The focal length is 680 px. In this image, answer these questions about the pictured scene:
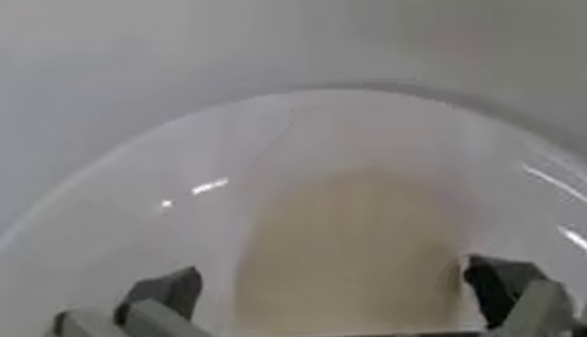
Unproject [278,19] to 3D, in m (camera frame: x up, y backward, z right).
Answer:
(0.060, -0.269, -0.006)

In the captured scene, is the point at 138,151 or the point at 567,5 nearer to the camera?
the point at 138,151

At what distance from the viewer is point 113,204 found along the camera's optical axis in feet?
0.795

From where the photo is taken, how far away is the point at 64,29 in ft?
0.879

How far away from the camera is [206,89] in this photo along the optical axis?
0.267 metres

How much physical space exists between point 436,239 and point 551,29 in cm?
9.9

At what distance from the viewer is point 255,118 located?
241mm

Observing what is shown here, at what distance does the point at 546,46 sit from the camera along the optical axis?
26.9 cm

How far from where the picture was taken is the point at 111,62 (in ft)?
0.877

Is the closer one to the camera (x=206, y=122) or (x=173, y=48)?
(x=206, y=122)

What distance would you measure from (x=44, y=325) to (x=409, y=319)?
131mm

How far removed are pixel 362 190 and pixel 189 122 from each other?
67 mm

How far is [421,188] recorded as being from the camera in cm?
24.8

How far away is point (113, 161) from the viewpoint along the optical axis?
240mm

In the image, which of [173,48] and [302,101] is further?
[173,48]

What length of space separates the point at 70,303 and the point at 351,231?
0.339 ft

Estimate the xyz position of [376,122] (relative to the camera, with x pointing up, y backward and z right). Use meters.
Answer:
(0.017, -0.243, 0.030)

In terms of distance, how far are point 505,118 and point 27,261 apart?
0.187 m

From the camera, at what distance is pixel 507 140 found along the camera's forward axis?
0.799 feet

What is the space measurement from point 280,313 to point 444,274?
0.061 metres

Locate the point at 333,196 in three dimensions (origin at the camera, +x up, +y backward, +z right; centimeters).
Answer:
(-1.0, -24.8, 1.5)
